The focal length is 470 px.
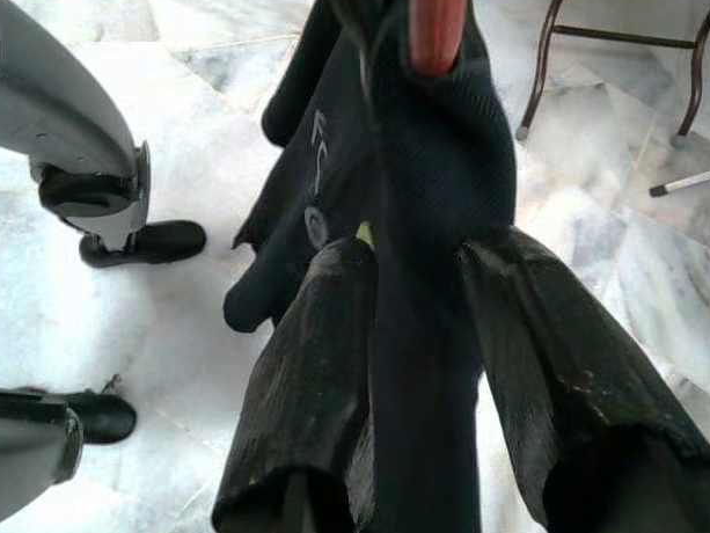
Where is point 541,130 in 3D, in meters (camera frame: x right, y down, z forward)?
(0.411, -0.300, 1.010)

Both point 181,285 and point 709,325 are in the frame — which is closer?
point 181,285

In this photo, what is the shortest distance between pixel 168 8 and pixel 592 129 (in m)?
0.932

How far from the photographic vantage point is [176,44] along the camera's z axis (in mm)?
862

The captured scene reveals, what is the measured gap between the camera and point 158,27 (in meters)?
0.860

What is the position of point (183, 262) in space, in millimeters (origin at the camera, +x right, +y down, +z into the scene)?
(-282, -7, 768)

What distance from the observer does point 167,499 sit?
0.690 metres

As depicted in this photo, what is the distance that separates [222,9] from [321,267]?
0.997 m

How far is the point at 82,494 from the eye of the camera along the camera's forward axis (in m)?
0.664

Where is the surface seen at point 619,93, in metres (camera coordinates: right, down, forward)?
(0.634, -0.416, 1.095)

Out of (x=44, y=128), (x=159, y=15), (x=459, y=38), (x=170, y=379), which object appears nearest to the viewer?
(x=459, y=38)

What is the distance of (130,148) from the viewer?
0.417 m

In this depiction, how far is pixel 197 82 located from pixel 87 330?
1.560 ft

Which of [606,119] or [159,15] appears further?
[606,119]

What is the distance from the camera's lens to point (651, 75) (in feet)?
3.733

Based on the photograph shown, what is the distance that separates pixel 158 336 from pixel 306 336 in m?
0.739

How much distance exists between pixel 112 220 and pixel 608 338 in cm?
51.5

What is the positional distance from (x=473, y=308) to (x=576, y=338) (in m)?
0.029

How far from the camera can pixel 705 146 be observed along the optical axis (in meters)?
1.134

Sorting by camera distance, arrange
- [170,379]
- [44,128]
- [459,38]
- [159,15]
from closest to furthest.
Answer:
1. [459,38]
2. [44,128]
3. [170,379]
4. [159,15]

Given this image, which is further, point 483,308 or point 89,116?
point 89,116

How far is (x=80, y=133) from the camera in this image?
338mm

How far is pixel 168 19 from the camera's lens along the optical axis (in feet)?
2.852
